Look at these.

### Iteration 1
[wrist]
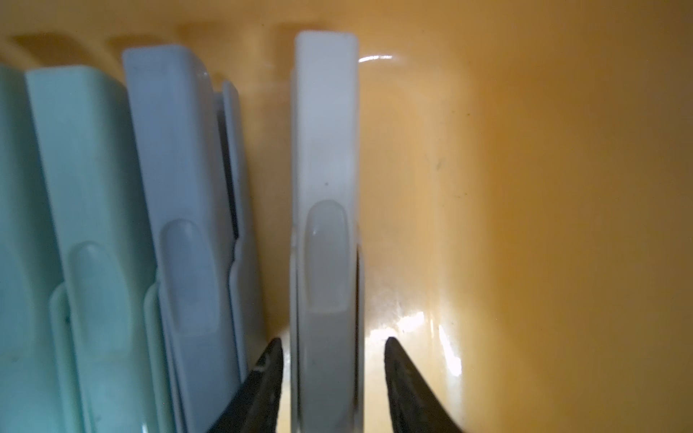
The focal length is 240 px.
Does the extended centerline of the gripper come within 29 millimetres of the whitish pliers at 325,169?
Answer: No.

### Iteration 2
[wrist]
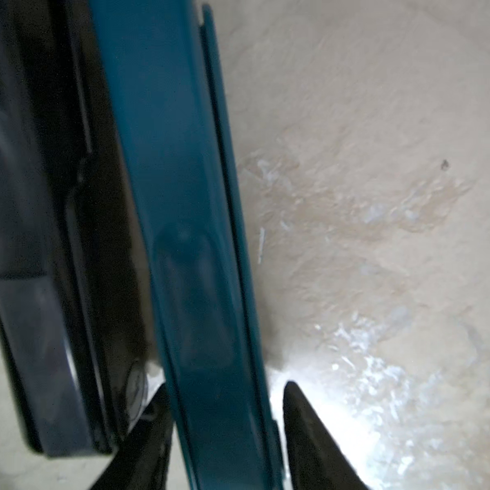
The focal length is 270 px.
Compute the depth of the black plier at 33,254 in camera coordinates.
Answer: 64 millimetres.
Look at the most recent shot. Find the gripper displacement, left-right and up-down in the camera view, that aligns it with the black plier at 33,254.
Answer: Left by 47 millimetres / up by 56 millimetres.

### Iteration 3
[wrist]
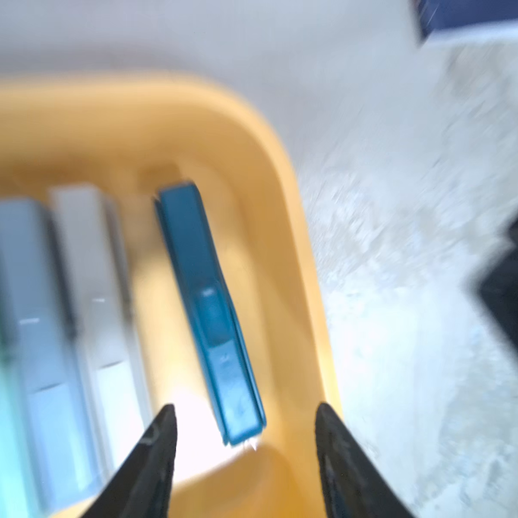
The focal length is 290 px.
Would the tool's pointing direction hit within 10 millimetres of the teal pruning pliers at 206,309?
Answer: No.
